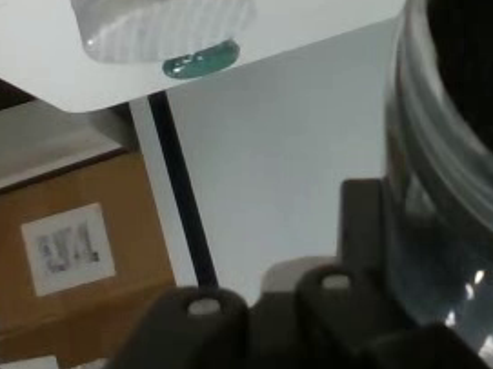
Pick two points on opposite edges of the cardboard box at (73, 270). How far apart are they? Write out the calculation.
Real size ≈ 24.1 cm
Edges: (51, 179), (96, 359)
Size in the image = √((96 - 51)² + (359 - 179)²) = 186 px
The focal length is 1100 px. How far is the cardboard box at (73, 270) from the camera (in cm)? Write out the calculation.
Distance = focal length · real size / size in the image = 1100 · 24.1 / 186 = 142.5 cm
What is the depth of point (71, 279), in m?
1.437
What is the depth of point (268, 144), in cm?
110.0
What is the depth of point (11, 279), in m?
1.443
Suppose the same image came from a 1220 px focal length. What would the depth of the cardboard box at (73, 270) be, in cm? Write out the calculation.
Distance = focal length · real size / size in the image = 1220 · 24.1 / 186 = 158.1 cm
